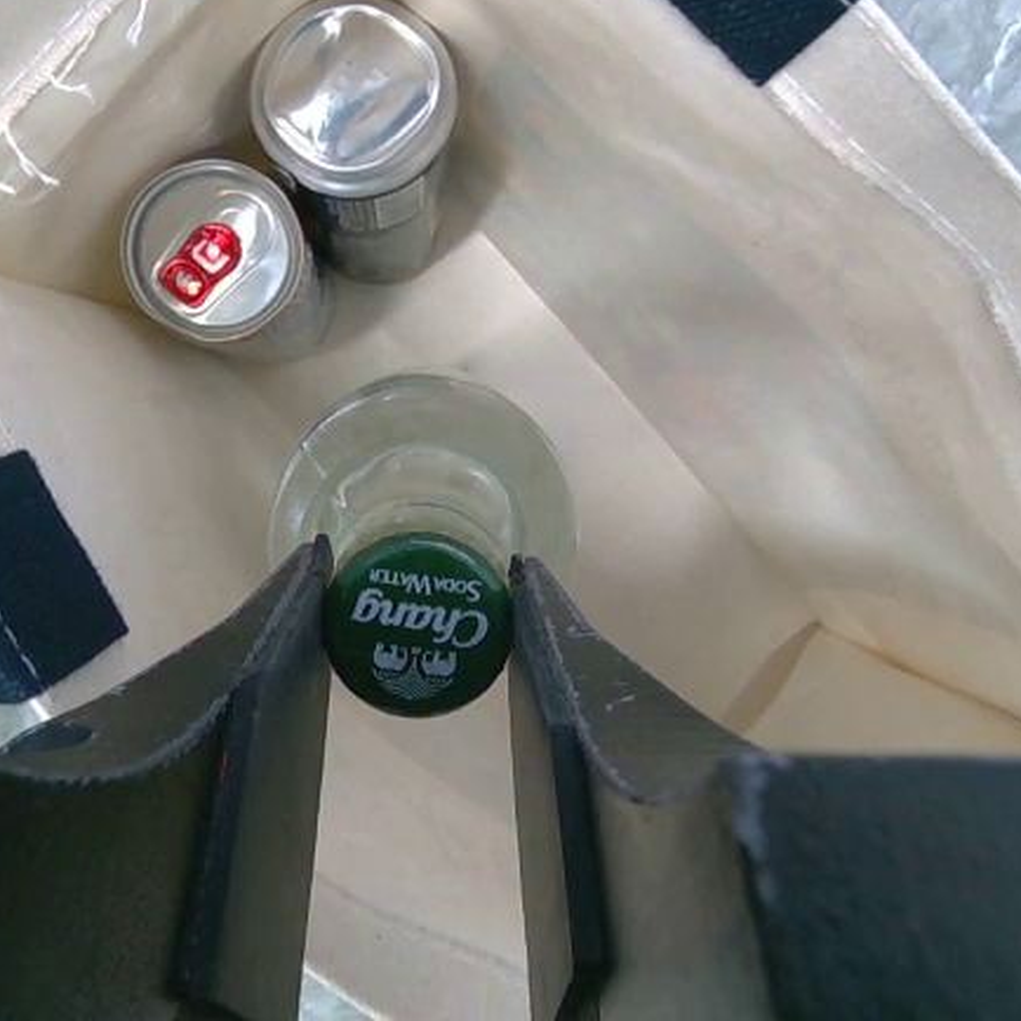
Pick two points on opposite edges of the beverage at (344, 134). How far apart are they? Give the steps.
True size ~ 5.2 cm
Endpoints: (252, 119), (442, 152)
Apparent size = sqrt((442 - 252)**2 + (152 - 119)**2) = 193 px
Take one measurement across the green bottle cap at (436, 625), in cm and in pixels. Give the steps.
True size ~ 2.4 cm
Endpoints: (325, 625), (509, 625)
Apparent size = 509 - 325 = 184 px
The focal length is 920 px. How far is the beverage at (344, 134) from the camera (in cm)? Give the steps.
Distance = focal length * true size / apparent size = 920 * 5.2 / 193 = 24.8 cm
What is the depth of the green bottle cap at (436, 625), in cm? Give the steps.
Distance = focal length * true size / apparent size = 920 * 2.4 / 184 = 12.0 cm
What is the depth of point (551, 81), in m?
0.237
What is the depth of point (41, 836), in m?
0.032
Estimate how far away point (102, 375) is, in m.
0.220
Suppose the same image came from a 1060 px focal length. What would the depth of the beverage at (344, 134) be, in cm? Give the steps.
Distance = focal length * true size / apparent size = 1060 * 5.2 / 193 = 28.6 cm
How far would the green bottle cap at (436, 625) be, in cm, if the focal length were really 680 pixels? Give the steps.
Distance = focal length * true size / apparent size = 680 * 2.4 / 184 = 8.9 cm
